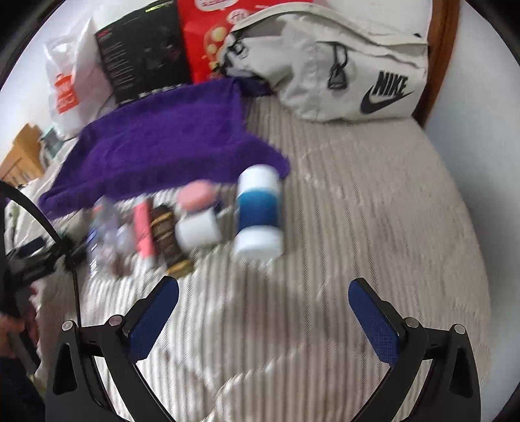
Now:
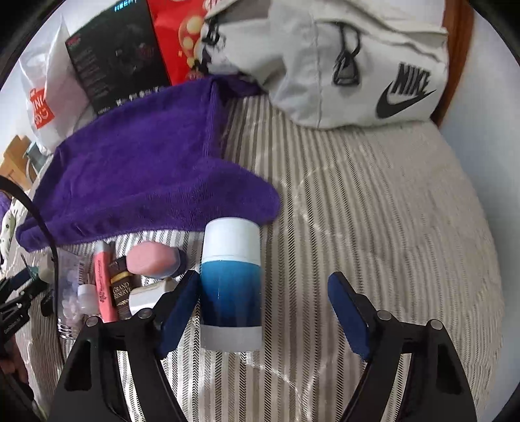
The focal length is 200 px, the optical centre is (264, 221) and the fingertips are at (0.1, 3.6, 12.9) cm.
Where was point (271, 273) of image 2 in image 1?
[285, 209]
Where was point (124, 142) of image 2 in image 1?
[155, 125]
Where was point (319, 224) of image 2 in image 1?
[318, 181]
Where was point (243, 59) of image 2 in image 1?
[261, 66]
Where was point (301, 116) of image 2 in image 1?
[303, 111]
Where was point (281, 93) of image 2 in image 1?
[289, 93]
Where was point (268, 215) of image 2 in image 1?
[282, 173]
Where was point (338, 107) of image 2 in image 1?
[331, 105]
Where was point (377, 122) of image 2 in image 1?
[361, 117]
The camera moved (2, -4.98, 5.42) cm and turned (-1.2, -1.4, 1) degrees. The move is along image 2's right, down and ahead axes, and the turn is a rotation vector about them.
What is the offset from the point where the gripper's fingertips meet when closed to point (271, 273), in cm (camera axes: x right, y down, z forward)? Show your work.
Same point in image 1: (285, 209)
Lens distortion: small
Without the rotation = (285, 209) rotated by (1.2, 1.4, -1) degrees = (290, 204)
Parallax in y = 204 - 273 = -69 px
Pixels from centre = 204 - 221 = -17 px
Depth = (focal length × move down - pixels from centre × move ahead) / parallax = (200 × (-4.98) - (-17) × 5.42) / (-69) = (-996 - (-92.14)) / (-69) = -903.86 / (-69) = 13.1 cm
Right of the camera = (x - centre x) × depth / focal length = (271 - 264) × 13.1 / 200 = 0.5 cm
Down from the camera = (y - centre y) × depth / focal length = (273 - 221) × 13.1 / 200 = 3.4 cm
From the fingertips = (right, down, depth) - fingertips = (0.5, 3.4, 13.1) - (0.1, 3.6, 12.9) = (0.4, -0.2, 0.2) cm
Between the fingers? yes
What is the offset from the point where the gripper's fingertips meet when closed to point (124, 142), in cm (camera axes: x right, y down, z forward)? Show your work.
Same point in image 1: (155, 125)
Lens distortion: too large to triangulate
Estimated depth ≈ 21.6 cm
Right of the camera ≈ -19.7 cm
Down from the camera ≈ -11.2 cm
From the fingertips = (right, down, depth) - fingertips = (-19.7, -11.2, 21.6) - (0.1, 3.6, 12.9) = (-19.8, -14.8, 8.7) cm
Between the fingers? no
